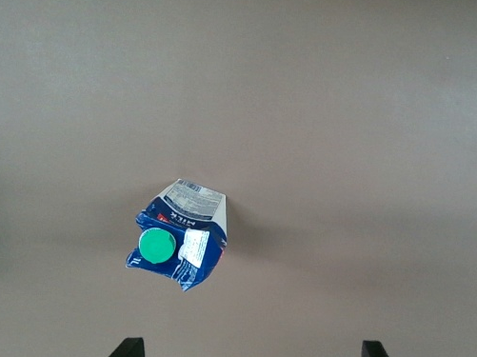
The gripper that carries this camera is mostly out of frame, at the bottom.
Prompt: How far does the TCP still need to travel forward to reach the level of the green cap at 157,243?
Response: 18.1 cm

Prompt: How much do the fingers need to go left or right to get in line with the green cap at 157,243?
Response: 10.2 cm to the left

